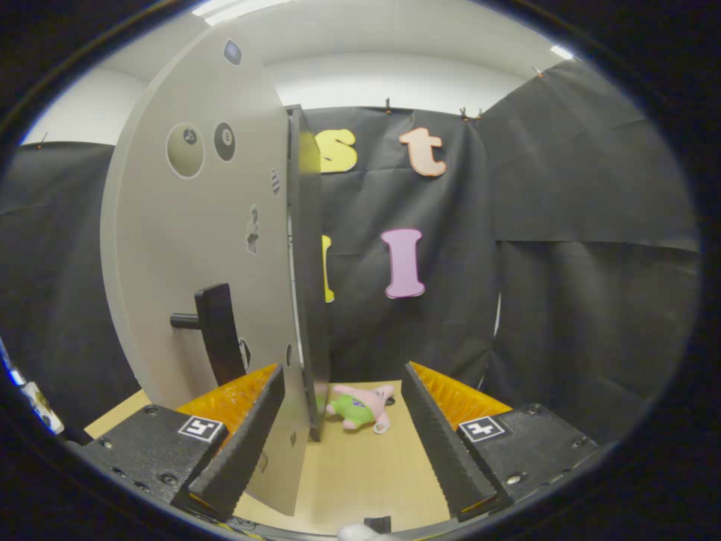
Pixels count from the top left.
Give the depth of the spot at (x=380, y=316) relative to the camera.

105.9 centimeters.

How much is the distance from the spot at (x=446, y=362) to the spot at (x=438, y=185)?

97.0 centimeters.

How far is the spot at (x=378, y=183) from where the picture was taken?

101.5 centimeters.

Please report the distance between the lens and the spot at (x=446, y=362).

110.4 centimeters.

